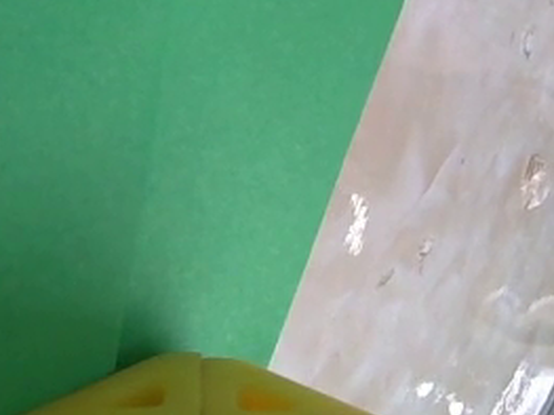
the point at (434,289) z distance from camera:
171 mm
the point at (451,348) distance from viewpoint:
190 mm
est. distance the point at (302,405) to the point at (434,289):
94 mm
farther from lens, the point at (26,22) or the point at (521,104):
the point at (521,104)
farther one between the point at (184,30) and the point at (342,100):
the point at (342,100)
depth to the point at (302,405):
82 mm
